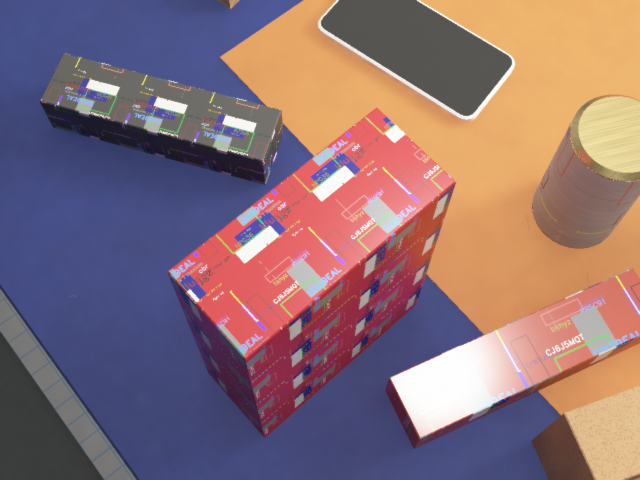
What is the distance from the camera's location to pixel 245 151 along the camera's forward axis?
680 millimetres

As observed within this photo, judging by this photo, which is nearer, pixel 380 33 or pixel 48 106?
pixel 48 106

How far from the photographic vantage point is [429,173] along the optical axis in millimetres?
489

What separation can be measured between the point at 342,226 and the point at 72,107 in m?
0.31

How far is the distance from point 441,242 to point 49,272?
0.30 m

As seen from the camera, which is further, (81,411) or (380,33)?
(81,411)

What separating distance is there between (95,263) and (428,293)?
255 mm

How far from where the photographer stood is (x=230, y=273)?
465 mm

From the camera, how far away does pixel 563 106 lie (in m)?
0.74

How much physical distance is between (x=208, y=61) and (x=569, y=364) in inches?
15.08

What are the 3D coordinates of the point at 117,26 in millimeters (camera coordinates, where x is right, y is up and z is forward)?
(-174, 184, 773)

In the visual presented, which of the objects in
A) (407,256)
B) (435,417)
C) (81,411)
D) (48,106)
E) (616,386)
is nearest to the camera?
(407,256)

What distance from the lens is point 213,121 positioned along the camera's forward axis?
0.69m

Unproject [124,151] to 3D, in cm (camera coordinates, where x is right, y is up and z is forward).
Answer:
(-15.8, 7.1, 72.5)

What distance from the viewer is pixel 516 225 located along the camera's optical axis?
27.60 inches

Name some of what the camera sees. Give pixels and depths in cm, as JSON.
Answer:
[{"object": "box", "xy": [163, 118], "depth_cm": 69.0}]

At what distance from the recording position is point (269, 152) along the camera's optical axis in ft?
2.27

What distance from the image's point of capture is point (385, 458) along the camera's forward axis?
631 mm
